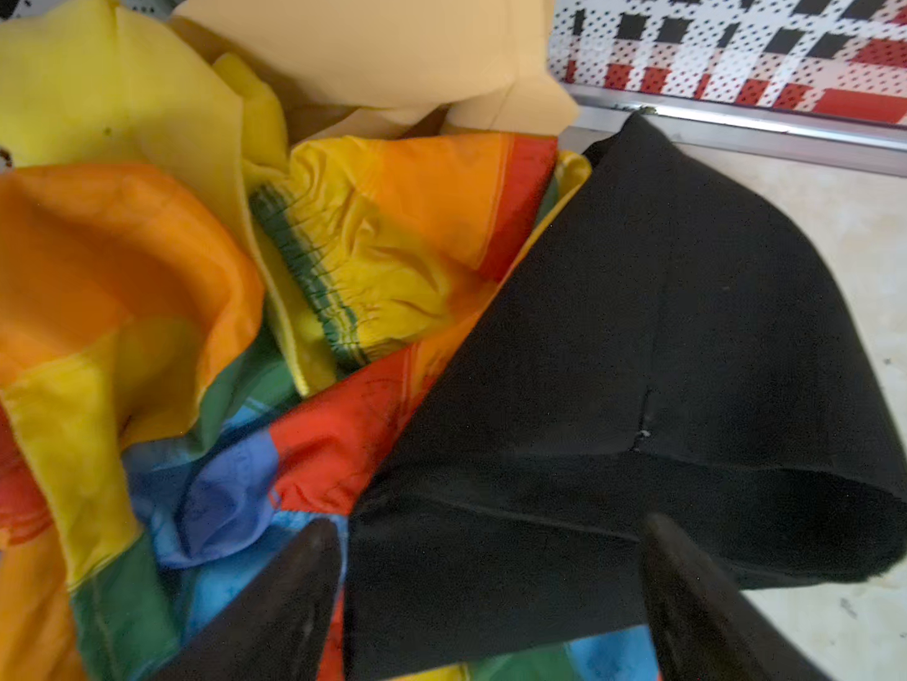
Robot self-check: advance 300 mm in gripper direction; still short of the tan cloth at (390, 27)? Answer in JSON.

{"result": false}

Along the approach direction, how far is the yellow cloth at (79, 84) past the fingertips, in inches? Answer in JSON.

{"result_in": 4.2}

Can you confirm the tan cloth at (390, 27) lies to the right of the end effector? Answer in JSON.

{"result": false}

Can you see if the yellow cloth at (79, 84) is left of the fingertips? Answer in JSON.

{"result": true}

